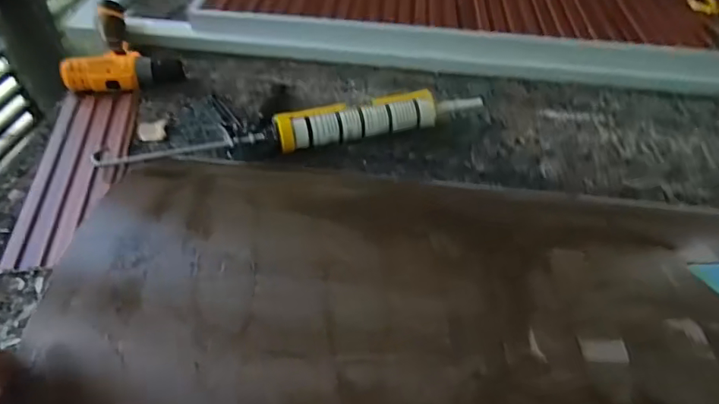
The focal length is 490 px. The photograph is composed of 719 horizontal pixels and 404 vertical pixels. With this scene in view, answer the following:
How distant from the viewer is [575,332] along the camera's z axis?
473 mm

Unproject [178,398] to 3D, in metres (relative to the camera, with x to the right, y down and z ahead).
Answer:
(-0.160, 0.173, 0.426)

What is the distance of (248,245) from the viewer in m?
0.518

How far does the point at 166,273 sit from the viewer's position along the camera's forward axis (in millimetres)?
488

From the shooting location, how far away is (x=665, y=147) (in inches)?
31.55

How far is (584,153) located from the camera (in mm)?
781

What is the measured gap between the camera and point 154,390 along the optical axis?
1.402 ft

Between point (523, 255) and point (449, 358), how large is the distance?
0.146m

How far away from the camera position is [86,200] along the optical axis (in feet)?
2.103

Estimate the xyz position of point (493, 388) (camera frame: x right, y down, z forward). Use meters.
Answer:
(0.118, 0.165, 0.444)

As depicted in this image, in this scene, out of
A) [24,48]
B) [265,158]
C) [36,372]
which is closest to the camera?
[36,372]

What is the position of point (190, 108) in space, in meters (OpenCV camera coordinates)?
(-0.278, -0.153, 0.795)

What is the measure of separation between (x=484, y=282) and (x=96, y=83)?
69.3 centimetres

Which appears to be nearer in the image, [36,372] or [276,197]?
[36,372]

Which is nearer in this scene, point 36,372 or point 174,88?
point 36,372

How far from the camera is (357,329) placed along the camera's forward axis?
463mm

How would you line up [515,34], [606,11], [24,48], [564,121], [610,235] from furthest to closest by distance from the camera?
[24,48] → [606,11] → [515,34] → [564,121] → [610,235]

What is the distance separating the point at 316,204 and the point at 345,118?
0.634 feet

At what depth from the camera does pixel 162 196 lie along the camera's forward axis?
1.888 ft

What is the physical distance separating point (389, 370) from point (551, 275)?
19.7cm

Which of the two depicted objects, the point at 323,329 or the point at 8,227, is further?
the point at 8,227

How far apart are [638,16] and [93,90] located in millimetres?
1065

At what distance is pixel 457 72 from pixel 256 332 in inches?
25.40
